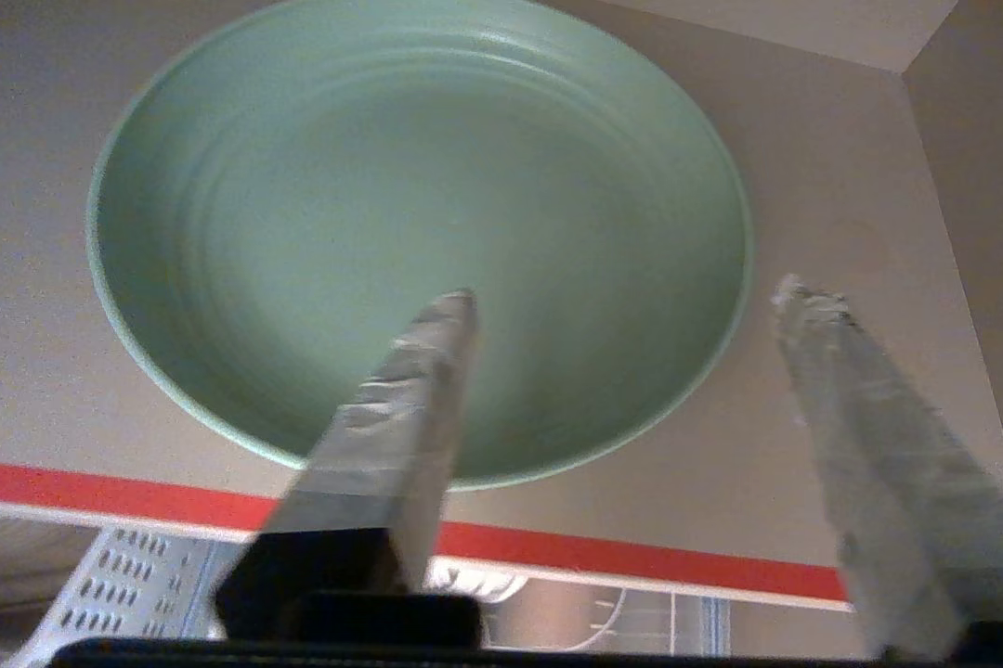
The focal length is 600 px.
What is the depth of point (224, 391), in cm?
15.6
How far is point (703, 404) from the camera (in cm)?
20.3
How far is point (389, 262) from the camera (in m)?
0.21
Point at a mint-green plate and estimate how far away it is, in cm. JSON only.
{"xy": [389, 151], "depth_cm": 22.7}
